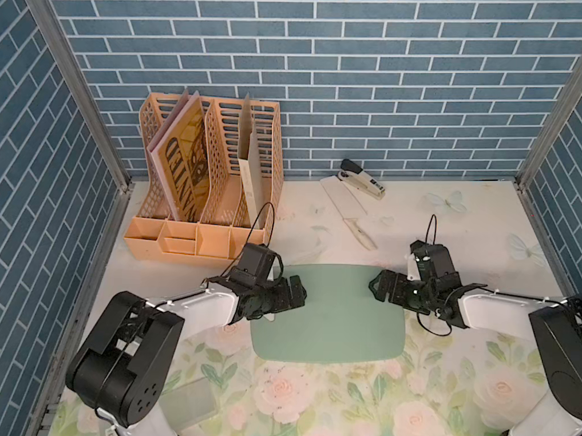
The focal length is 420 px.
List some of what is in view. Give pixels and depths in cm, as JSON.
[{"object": "brown printed magazine", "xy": [179, 151], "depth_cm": 95.3}, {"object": "white black stapler", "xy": [349, 173], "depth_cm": 121.1}]
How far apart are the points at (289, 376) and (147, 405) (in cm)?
42.7
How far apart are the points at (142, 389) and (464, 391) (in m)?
0.657
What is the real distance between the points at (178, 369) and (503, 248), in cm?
84.1
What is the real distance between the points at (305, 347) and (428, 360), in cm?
26.5
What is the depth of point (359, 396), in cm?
84.8
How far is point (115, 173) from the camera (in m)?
1.225
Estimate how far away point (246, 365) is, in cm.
88.7
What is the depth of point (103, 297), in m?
0.993
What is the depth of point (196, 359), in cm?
89.4
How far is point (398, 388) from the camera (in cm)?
85.8
